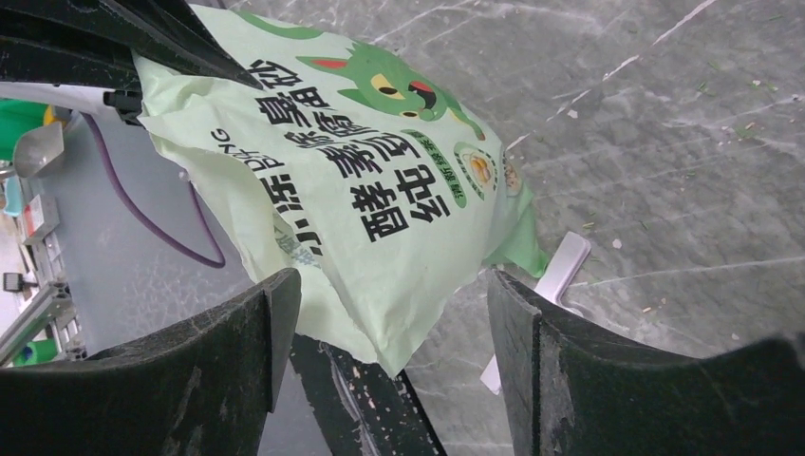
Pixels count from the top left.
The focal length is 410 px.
The along-axis distance from the fingertips to the bag at (362, 189) works out to 41 mm.
With the gripper as reference, the bag at (362, 189) sits to the left.
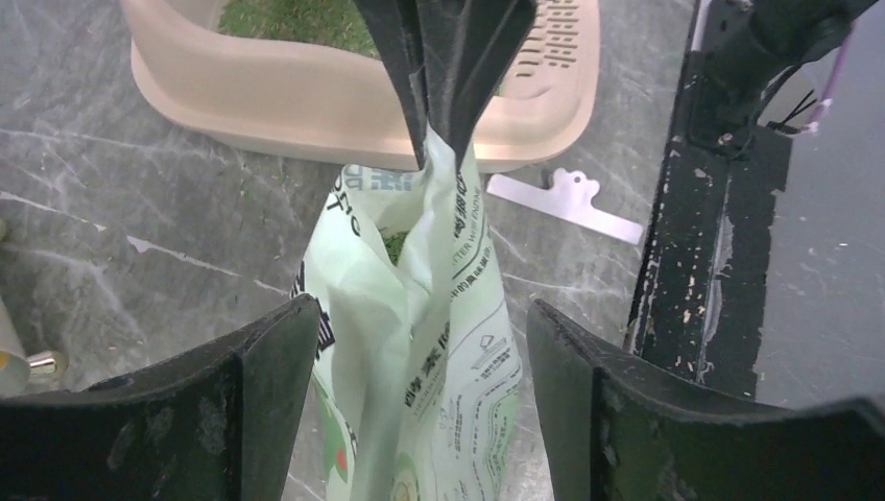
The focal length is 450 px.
The along-axis distance from the fingertips to the white clip at (564, 200) works out to 218 mm.
With the gripper as reference, the white clip at (564, 200) sits to the right.
